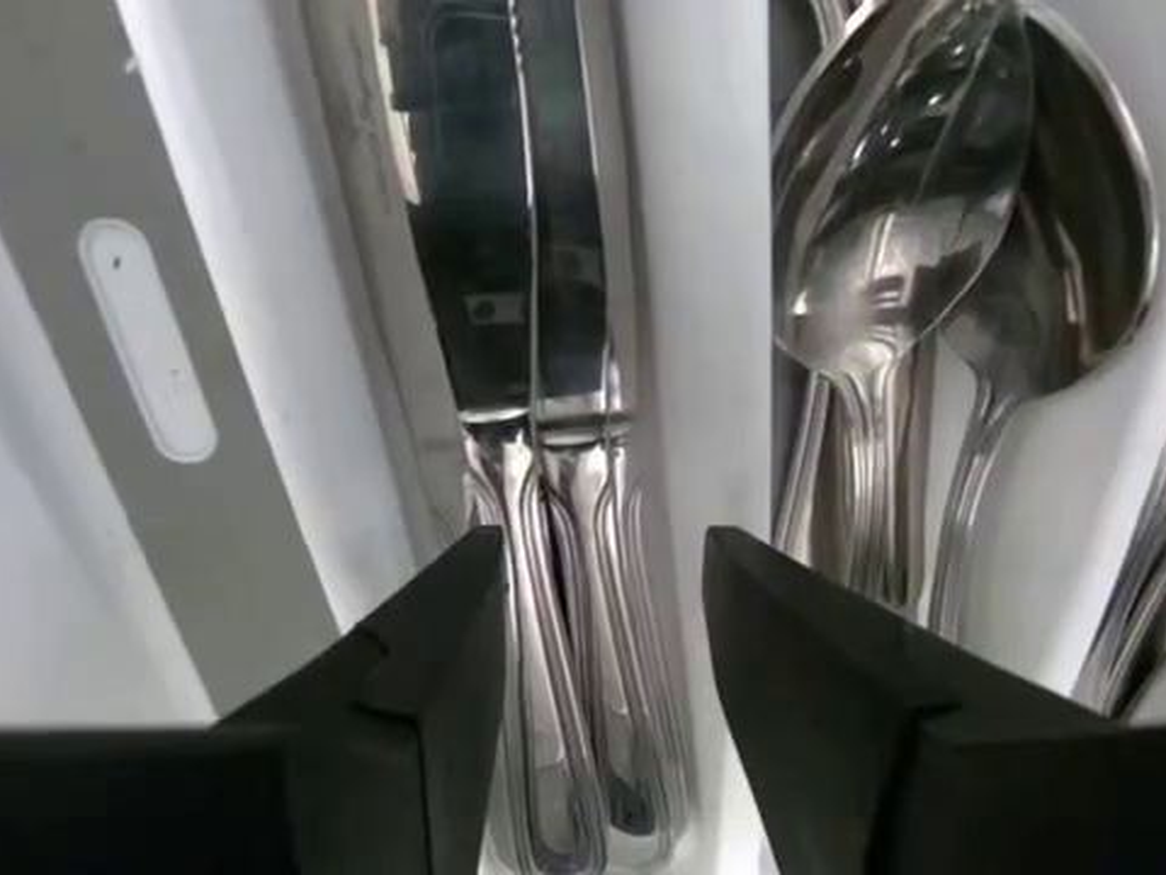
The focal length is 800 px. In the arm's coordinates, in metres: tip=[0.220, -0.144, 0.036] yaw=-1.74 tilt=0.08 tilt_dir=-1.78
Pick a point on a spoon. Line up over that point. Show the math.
Spoon: at (1050, 312)
Spot straight below the gripper: (582, 502)
Gap right in the image: about 0.061 m
Gap up in the image: about 0.034 m
Image right, in the arm's axes = (cos(yaw), sin(yaw)) = (cos(-1.74), sin(-1.74)) = (-0.168, -0.986)
Image up, in the arm's axes = (-sin(yaw), cos(yaw)) = (0.986, -0.168)
Move = gap right * image right + gap up * image up = 0.061 * (-0.168, -0.986) + 0.034 * (0.986, -0.168) = (0.023, -0.066) m
Goal = tip + move = (0.220, -0.144) + (0.023, -0.066) = (0.243, -0.210) m
Distance to move = sqrt(0.023^2 + (-0.066)^2) = 0.070 m
Lined up before moving (within 0.02 m)? 0.070 >= 0.02, so no
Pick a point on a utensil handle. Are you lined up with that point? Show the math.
Utensil handle: at (623, 679)
Spot straight below the gripper: (582, 502)
Gap right in the image: about 0.009 m
Gap up in the image: about -0.039 m
Image right, in the arm's axes = (cos(yaw), sin(yaw)) = (cos(-1.74), sin(-1.74)) = (-0.168, -0.986)
Image up, in the arm's axes = (-sin(yaw), cos(yaw)) = (0.986, -0.168)
Move = gap right * image right + gap up * image up = 0.009 * (-0.168, -0.986) + (-0.039) * (0.986, -0.168) = (-0.040, -0.002) m
Goal = tip + move = (0.220, -0.144) + (-0.040, -0.002) = (0.180, -0.146) m
Distance to move = sqrt((-0.040)^2 + (-0.002)^2) = 0.040 m
Lined up (within 0.02 m)? 0.040 >= 0.02, so no
